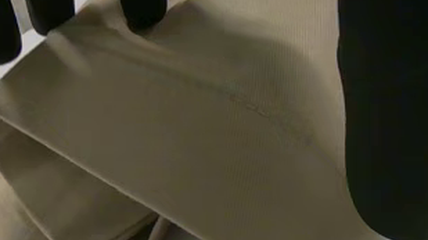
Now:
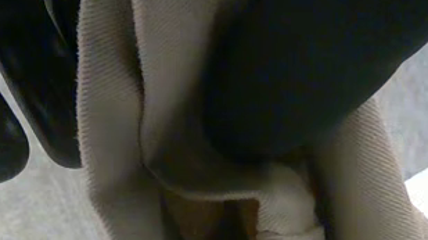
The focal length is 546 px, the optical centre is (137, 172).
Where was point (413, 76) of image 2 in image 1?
out of view
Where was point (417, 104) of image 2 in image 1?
out of view
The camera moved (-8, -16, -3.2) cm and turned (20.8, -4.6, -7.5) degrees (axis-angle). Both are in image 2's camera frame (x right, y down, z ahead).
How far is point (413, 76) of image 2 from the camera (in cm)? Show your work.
Match in image 1: out of view, so can't triangulate
Estimated depth ~ 92.9 cm
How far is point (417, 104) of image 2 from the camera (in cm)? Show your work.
Match in image 1: out of view, so can't triangulate
Estimated depth ~ 93.2 cm
